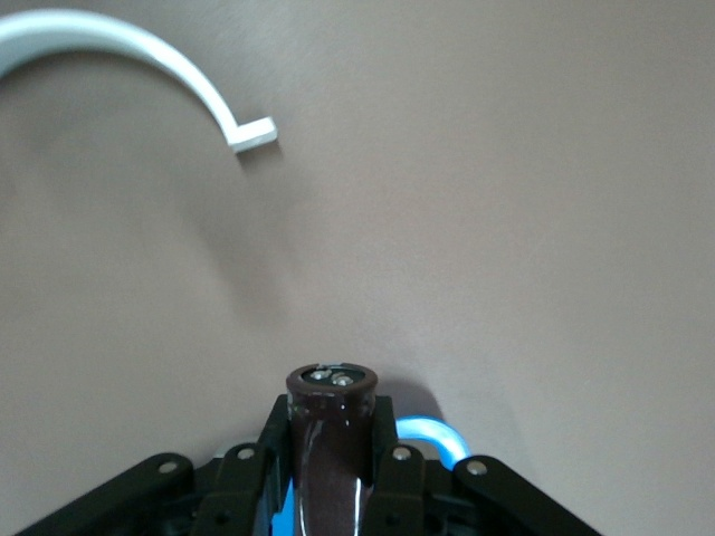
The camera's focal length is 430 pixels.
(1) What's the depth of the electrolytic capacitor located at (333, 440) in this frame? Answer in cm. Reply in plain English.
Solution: From where the picture was taken, the electrolytic capacitor located at (333, 440) is about 13.4cm away.
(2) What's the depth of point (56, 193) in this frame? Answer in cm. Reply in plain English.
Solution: From where the picture was taken, point (56, 193) is about 23.8cm away.
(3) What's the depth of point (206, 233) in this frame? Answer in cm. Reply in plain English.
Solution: From where the picture was taken, point (206, 233) is about 25.1cm away.
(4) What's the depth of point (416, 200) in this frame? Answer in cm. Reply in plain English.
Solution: From where the picture was taken, point (416, 200) is about 26.4cm away.
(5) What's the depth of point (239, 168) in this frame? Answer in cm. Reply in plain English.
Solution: From where the picture was taken, point (239, 168) is about 24.8cm away.
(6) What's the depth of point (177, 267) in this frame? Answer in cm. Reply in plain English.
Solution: From where the picture was taken, point (177, 267) is about 25.2cm away.
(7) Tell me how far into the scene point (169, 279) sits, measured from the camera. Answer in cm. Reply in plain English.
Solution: The distance from the camera to point (169, 279) is 25.3cm.
